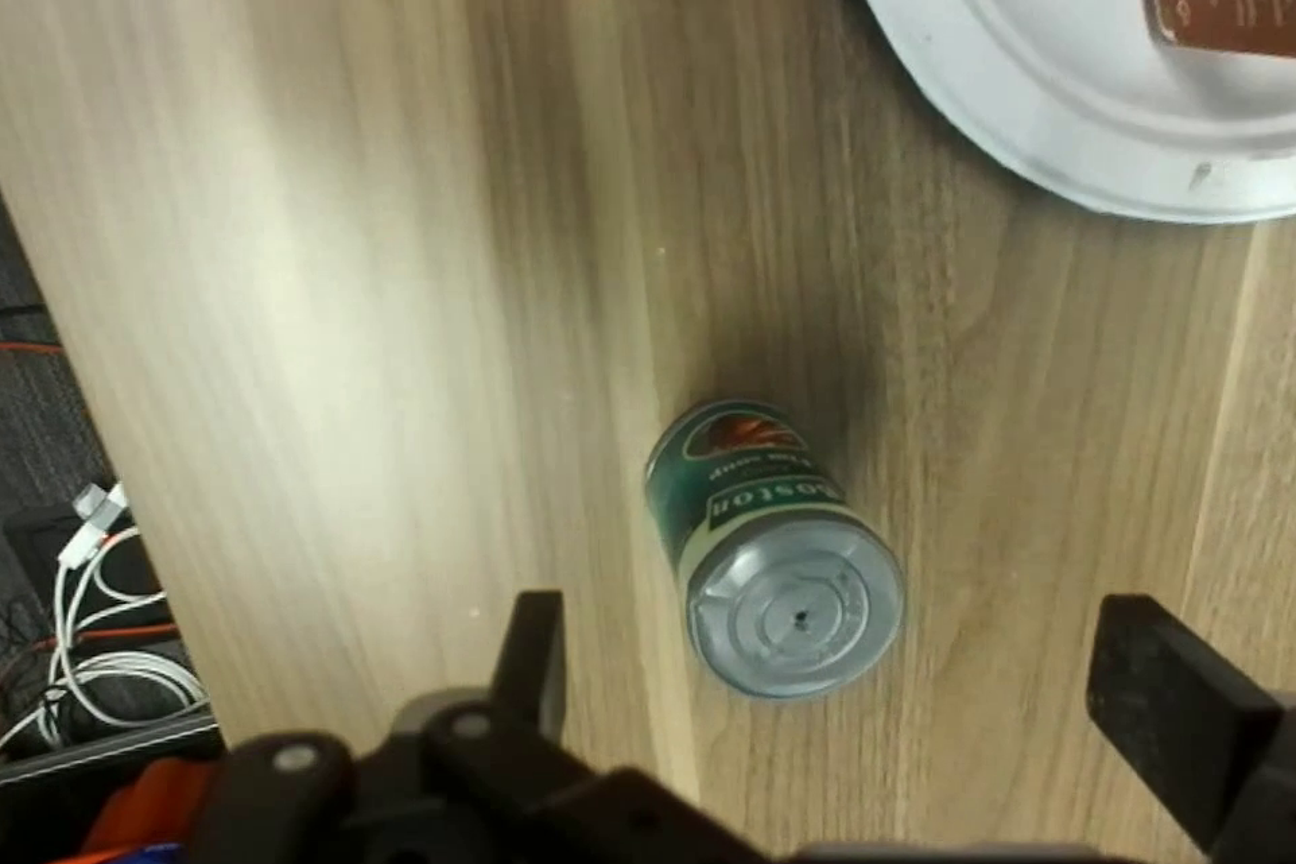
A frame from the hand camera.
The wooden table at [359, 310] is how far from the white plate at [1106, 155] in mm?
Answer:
~167 mm
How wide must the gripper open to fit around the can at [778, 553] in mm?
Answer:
~41 mm
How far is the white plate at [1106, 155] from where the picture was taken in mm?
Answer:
~212 mm
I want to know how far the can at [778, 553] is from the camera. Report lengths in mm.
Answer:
~193 mm
